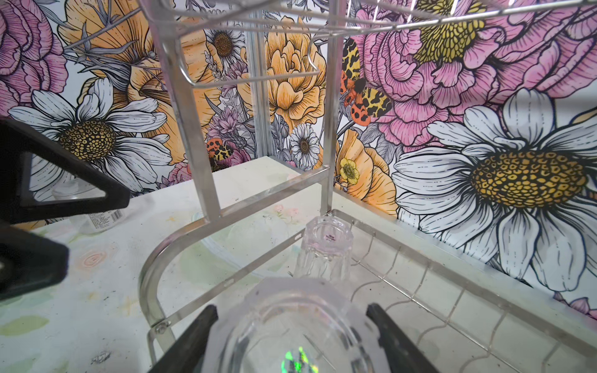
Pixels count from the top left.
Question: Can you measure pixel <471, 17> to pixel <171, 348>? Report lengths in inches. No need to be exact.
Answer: I'd say 16 in.

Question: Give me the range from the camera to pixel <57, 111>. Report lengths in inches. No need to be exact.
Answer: Somewhere near 17 in.

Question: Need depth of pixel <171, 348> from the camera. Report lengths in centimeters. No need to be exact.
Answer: Around 7 cm.

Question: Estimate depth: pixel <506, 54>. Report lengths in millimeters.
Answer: It's 259 mm away.

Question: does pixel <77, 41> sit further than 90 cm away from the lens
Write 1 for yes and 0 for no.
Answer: 0

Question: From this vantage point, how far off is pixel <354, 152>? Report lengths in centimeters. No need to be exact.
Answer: The depth is 48 cm.

